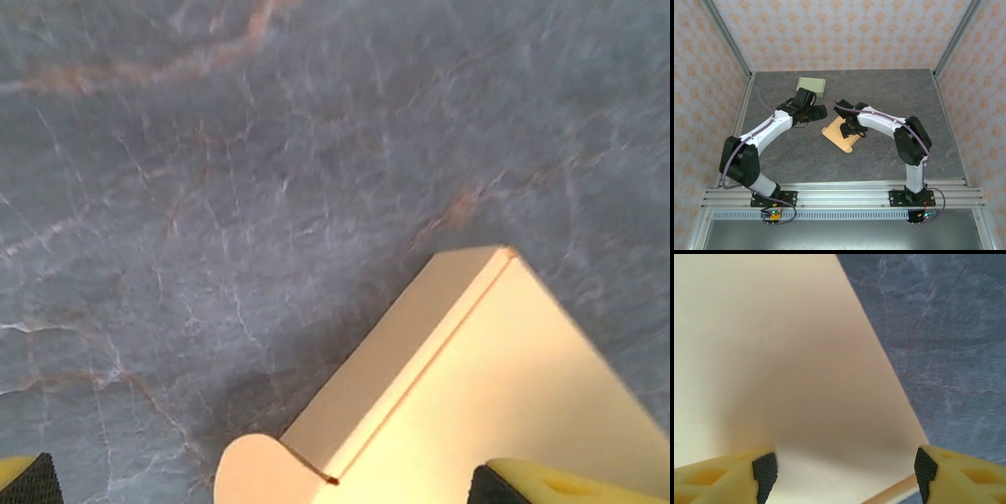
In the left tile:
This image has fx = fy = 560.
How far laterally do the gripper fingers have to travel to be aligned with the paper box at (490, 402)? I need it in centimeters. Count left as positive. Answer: -7.5
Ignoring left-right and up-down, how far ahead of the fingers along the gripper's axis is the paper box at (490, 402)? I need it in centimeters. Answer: 7.9
